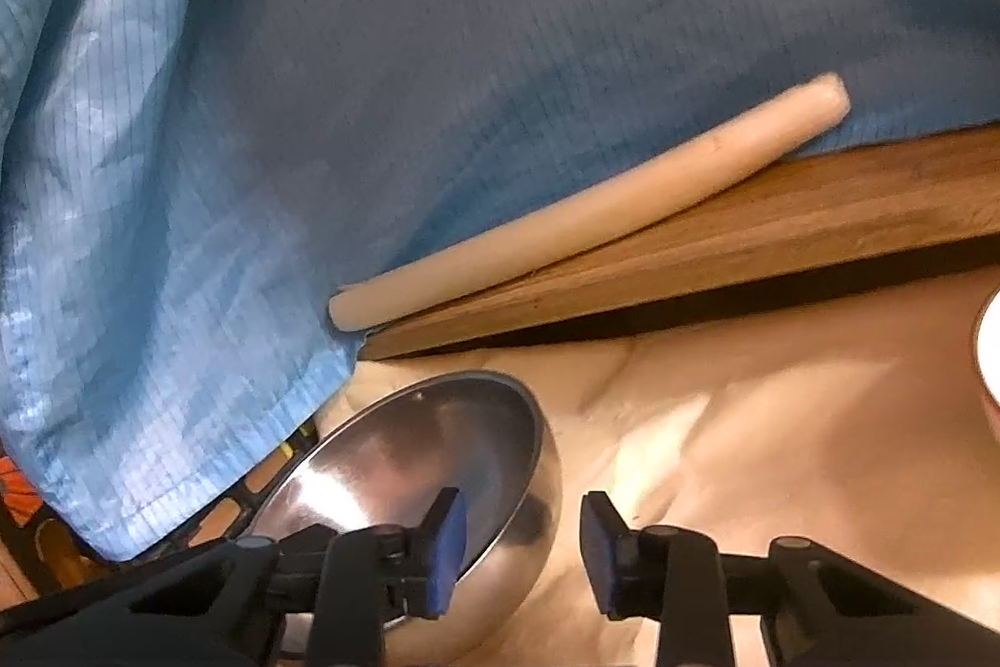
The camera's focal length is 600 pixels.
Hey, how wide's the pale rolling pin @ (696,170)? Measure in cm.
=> It's about 2.0 cm across.
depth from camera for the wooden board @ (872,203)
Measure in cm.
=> Roughly 14.7 cm.
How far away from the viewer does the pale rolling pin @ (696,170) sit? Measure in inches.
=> Around 7.6 in.
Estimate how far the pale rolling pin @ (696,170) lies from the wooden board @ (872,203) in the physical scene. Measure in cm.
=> Close to 6.5 cm.
